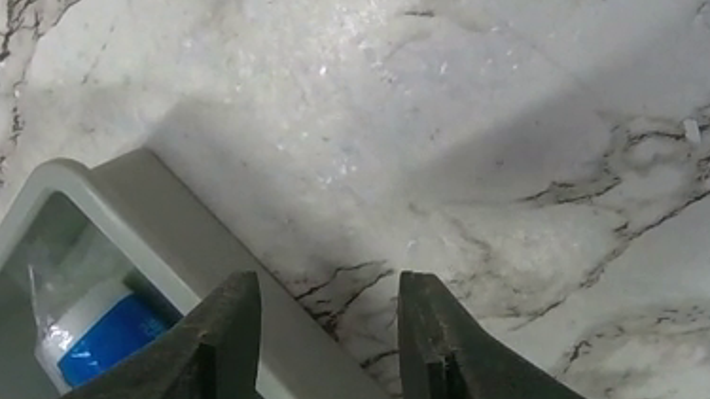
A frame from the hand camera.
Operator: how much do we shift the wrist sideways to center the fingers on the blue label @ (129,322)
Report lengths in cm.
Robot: 5.7 centimeters to the left
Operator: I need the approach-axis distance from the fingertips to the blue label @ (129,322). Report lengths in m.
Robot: Around 0.022 meters
